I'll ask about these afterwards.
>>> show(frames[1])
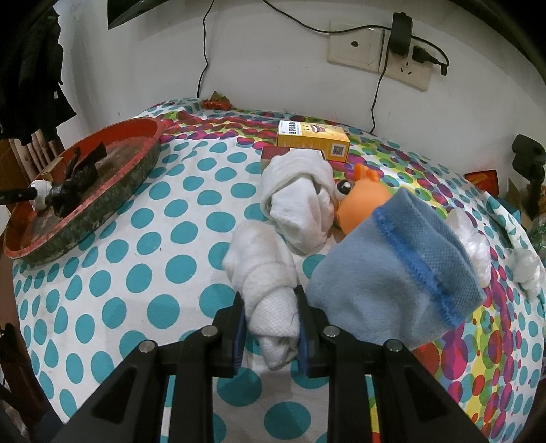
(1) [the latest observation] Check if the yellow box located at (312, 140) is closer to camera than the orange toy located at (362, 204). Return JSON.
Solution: {"result": false}
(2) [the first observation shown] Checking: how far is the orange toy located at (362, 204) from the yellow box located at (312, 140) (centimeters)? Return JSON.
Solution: {"result_cm": 13.2}
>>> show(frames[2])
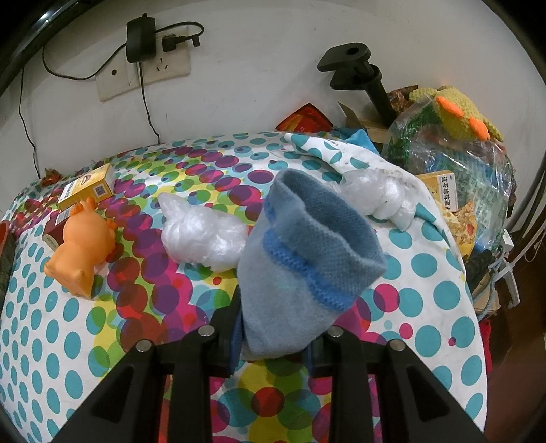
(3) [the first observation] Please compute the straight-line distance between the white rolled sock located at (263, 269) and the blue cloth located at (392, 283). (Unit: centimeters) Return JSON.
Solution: {"result_cm": 5.7}
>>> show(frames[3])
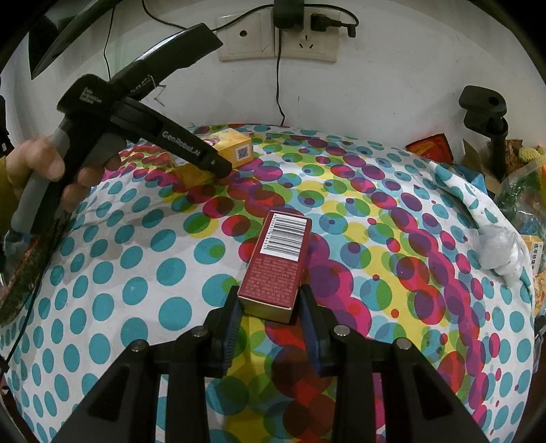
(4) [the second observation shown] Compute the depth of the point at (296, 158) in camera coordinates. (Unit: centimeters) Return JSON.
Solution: {"result_cm": 25.7}
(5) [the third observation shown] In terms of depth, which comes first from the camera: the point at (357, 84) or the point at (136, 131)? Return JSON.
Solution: {"result": "point at (136, 131)"}
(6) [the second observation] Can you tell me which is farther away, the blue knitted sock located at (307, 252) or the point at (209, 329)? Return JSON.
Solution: {"result": "point at (209, 329)"}
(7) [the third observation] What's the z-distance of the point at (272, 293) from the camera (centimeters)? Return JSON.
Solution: {"result_cm": 9.8}
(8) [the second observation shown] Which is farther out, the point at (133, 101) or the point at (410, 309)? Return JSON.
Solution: {"result": "point at (133, 101)"}
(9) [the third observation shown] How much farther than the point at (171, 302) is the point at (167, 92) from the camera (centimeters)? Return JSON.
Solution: {"result_cm": 15.3}
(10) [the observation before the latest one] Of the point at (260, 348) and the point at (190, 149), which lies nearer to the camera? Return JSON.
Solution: {"result": "point at (260, 348)"}
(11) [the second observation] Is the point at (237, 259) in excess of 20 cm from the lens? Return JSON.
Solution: {"result": false}
